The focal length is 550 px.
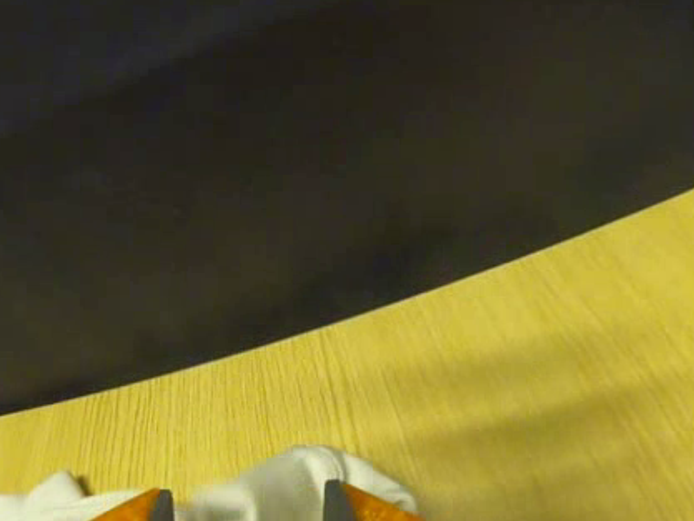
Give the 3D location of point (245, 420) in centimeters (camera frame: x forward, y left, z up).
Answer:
(27.5, 5.3, -9.9)

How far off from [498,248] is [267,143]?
0.159m

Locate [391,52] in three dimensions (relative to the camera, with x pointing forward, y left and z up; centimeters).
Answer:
(22.8, -2.4, 10.7)

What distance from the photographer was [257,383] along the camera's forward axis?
296 mm

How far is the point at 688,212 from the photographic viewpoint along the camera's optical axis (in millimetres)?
318

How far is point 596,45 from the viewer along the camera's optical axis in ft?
0.805

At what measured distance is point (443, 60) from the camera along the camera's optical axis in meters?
0.236

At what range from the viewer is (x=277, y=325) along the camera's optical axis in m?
0.320

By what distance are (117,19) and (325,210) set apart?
147 millimetres

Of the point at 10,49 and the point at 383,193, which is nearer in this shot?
the point at 10,49

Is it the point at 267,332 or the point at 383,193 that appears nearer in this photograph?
the point at 383,193

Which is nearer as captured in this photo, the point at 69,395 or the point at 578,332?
the point at 578,332

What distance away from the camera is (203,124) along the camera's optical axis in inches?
9.10

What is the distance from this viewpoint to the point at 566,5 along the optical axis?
0.749ft

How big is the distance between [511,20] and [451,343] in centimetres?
19.2

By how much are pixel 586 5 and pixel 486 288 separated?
0.193 meters

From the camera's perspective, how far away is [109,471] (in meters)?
0.261
